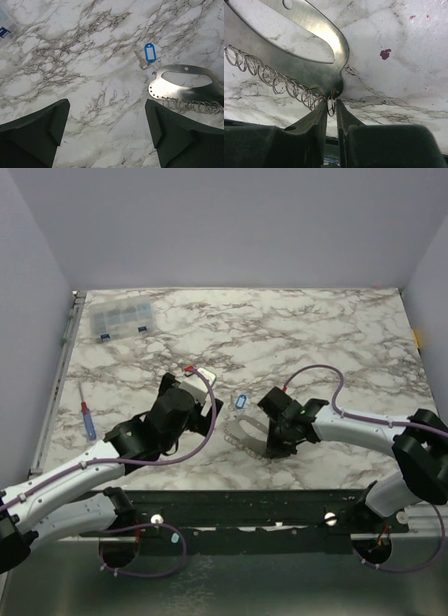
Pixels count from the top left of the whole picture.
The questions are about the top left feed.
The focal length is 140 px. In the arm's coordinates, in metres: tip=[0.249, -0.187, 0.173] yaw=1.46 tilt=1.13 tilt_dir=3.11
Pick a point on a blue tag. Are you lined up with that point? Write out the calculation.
Blue tag: at (150, 52)
Spot straight below the gripper: (122, 112)
Offset right in the image ~ 0.068 m
Offset up in the image ~ 0.134 m
Image right, in the arm's axes = (cos(yaw), sin(yaw)) = (cos(1.46), sin(1.46)) = (0.111, 0.994)
Image up, in the arm's axes = (-sin(yaw), cos(yaw)) = (-0.994, 0.111)
Move = offset right * image right + offset up * image up = 0.068 * (0.111, 0.994) + 0.134 * (-0.994, 0.111) = (-0.126, 0.082) m
Goal = tip + move = (0.249, -0.187) + (-0.126, 0.082) = (0.123, -0.105) m
Length of the move = sqrt((-0.126)**2 + 0.082**2) = 0.150 m
Lined up (within 0.02 m)? 0.150 >= 0.02, so no
